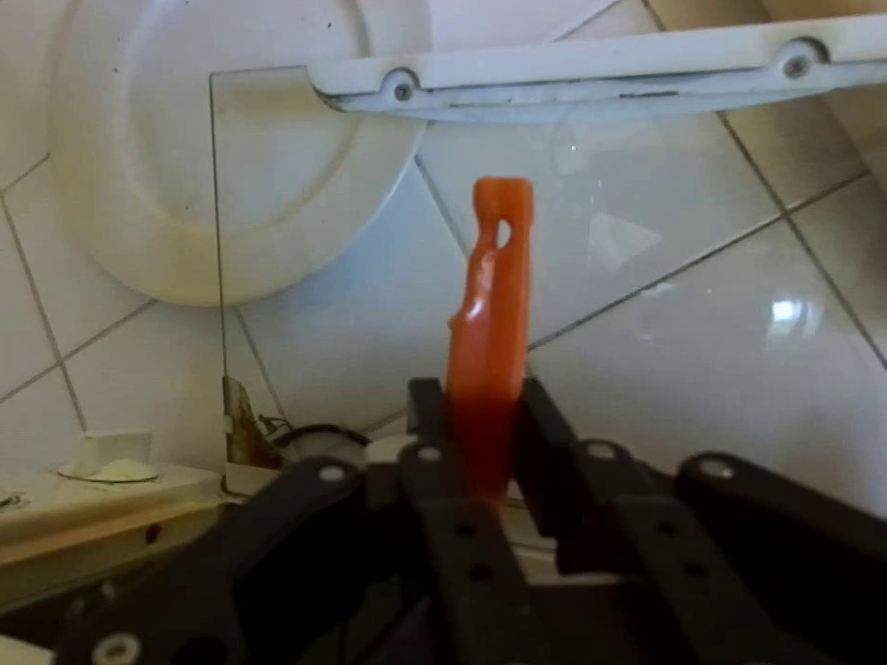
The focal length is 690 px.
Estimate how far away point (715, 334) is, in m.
0.265
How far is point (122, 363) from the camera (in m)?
0.368
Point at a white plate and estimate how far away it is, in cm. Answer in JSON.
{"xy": [97, 206], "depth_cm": 35.8}
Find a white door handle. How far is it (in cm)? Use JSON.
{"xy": [622, 69], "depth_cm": 21.2}
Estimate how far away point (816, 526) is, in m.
0.104
